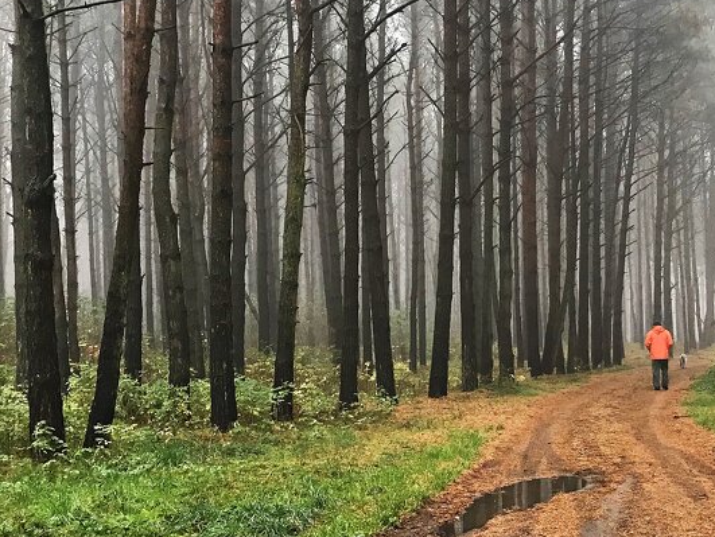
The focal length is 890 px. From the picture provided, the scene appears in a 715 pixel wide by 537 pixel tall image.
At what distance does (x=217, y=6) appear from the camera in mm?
14745

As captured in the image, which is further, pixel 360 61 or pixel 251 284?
pixel 251 284

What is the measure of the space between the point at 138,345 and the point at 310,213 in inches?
1304

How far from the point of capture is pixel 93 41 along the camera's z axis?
139ft

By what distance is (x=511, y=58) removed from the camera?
75.9ft

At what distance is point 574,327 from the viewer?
28.2 m

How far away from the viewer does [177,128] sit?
2354 cm

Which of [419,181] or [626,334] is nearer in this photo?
[419,181]

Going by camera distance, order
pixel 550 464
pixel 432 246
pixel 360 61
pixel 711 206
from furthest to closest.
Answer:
pixel 432 246 > pixel 711 206 > pixel 360 61 > pixel 550 464

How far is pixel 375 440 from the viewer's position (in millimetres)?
13390

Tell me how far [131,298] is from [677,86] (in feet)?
74.7

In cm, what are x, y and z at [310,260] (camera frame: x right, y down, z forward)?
(-211, -32, 4319)

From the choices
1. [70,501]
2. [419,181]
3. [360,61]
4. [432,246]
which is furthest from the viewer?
[432,246]

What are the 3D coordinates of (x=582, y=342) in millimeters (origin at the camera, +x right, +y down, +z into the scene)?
(7230, 2367, 27948)

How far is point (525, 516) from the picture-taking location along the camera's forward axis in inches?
335

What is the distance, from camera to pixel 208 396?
53.3ft

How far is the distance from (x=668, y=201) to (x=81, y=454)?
34.8 meters

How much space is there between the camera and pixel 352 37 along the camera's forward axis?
18.1 m

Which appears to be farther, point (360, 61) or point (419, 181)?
point (419, 181)

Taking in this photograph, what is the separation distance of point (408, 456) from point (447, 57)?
36.3ft

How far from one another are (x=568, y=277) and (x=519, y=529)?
18908mm

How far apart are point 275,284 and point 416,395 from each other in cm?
1556

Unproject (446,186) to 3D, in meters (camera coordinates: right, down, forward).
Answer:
(2.09, -1.88, 20.78)
